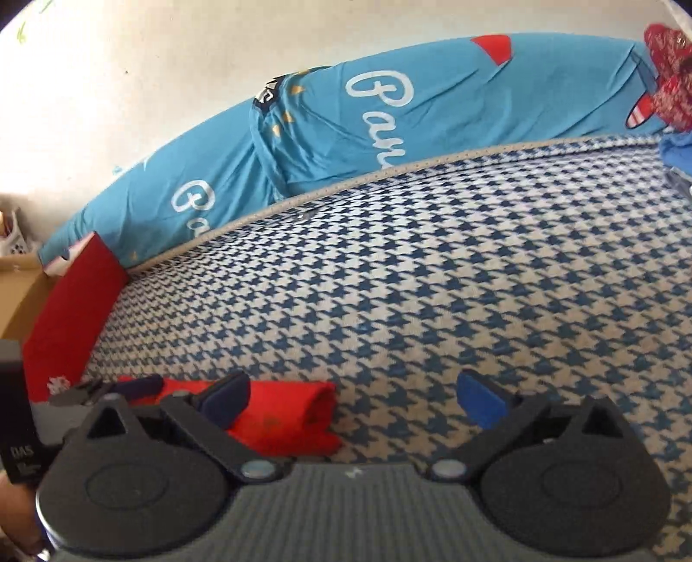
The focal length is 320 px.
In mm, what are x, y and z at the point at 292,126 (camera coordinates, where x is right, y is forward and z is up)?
(-82, 378, 228)

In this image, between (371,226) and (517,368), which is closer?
(517,368)

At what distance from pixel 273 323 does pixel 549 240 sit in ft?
0.87

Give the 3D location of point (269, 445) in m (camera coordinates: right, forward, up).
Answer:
(-0.054, 0.184, -0.093)

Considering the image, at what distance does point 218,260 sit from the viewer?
0.41m

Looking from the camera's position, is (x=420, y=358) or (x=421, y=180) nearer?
(x=420, y=358)

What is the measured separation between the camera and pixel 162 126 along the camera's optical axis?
44.3 cm

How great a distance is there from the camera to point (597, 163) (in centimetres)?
29.3

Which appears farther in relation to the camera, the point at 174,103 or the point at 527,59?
the point at 174,103

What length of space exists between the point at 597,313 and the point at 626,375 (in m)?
0.05

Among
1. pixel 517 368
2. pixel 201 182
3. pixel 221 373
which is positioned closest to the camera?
pixel 517 368

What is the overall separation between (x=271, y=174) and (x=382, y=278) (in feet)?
0.79

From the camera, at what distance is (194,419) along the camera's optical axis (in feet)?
0.25

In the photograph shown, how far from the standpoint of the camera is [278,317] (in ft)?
0.97

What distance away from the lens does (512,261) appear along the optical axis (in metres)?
0.24

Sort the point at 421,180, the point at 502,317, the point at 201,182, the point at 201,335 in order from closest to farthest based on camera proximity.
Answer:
the point at 502,317 → the point at 201,335 → the point at 421,180 → the point at 201,182

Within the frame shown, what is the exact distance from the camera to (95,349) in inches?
15.08

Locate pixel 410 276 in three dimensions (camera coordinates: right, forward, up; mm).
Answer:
(48, 272, 18)

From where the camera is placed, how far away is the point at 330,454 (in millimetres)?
190

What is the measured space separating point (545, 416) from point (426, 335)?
6.15 inches

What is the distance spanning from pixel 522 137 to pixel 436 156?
12.8 centimetres

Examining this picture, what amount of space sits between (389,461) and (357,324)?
11.7 centimetres

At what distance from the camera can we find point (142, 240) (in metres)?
0.48
